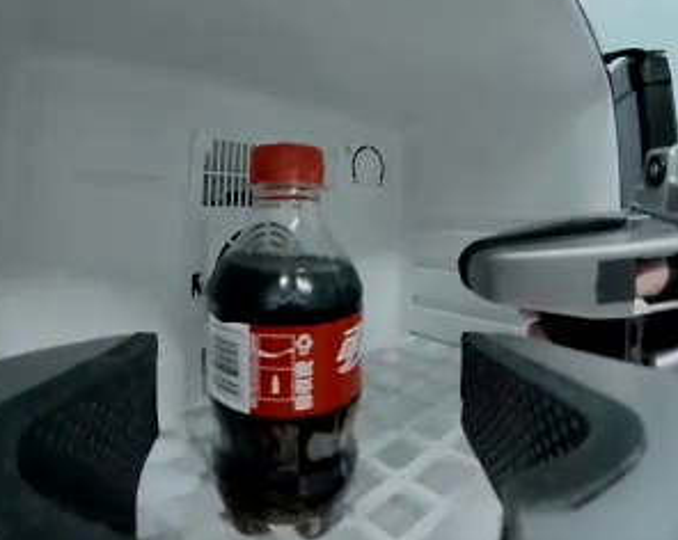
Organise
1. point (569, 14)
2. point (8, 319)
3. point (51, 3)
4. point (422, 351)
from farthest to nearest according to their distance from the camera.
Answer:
1. point (422, 351)
2. point (8, 319)
3. point (569, 14)
4. point (51, 3)

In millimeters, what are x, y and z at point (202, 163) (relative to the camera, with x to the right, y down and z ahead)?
(-91, -68, 212)

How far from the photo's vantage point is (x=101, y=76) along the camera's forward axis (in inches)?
5.92

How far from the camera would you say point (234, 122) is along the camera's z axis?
0.724ft

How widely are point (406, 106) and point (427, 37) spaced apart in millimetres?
117

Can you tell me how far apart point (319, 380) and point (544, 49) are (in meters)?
0.204

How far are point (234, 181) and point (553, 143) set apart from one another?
0.820ft

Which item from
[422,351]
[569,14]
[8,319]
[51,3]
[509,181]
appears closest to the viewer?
[51,3]

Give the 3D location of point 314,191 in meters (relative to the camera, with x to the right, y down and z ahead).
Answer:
(-0.009, -0.030, 0.128)

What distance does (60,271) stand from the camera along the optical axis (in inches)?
6.44

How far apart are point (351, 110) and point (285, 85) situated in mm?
79

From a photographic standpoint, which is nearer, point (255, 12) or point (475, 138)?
point (255, 12)

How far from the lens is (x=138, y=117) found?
6.89 inches

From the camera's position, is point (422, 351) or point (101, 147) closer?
point (101, 147)

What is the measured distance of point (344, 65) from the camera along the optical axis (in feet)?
0.591

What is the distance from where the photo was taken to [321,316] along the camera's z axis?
0.397 feet

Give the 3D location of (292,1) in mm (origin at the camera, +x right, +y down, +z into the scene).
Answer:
(-18, -109, 112)

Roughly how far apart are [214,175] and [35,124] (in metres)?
0.115

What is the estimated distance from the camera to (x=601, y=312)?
13.0 cm

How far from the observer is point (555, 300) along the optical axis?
0.459 ft

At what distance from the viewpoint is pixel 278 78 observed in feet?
0.635

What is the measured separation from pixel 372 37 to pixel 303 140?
0.126 meters

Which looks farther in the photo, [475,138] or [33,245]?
[475,138]
